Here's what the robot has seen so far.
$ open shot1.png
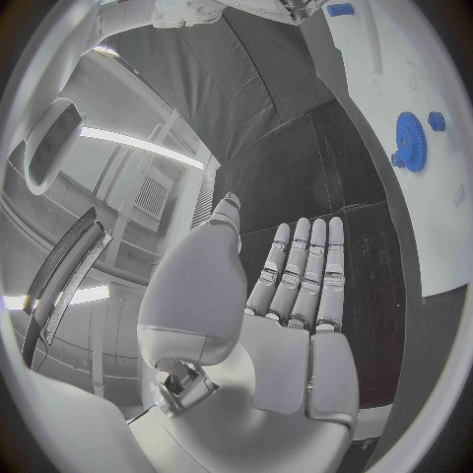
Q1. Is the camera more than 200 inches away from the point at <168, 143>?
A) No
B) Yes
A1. A) No

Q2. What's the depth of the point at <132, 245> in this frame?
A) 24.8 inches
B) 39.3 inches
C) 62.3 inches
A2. C) 62.3 inches

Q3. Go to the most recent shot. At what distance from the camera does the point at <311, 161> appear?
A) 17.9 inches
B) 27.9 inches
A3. B) 27.9 inches

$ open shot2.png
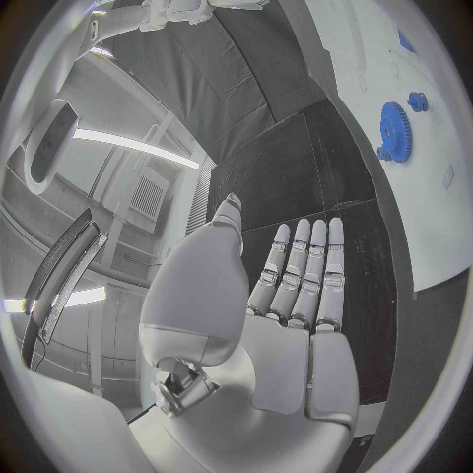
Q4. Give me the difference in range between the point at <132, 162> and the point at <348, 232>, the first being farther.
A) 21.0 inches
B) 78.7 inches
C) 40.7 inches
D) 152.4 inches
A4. C) 40.7 inches

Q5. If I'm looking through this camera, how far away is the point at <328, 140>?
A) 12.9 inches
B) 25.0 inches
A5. B) 25.0 inches

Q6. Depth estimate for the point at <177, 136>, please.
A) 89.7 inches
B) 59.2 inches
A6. A) 89.7 inches

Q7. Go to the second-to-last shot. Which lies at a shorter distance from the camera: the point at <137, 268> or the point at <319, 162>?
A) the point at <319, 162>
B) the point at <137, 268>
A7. A) the point at <319, 162>

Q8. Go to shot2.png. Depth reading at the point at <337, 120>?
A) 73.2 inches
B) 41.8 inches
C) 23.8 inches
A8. C) 23.8 inches

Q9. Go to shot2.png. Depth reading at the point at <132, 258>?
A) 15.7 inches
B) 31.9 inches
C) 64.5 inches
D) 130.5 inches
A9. C) 64.5 inches

